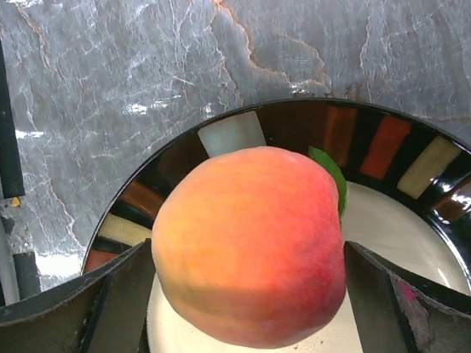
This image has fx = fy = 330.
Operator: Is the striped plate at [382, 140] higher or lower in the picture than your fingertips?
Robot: higher
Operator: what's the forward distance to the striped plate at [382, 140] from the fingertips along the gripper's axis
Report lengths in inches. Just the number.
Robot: 1.1
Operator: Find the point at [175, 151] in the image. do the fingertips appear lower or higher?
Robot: lower
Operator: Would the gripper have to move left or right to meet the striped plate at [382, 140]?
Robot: right
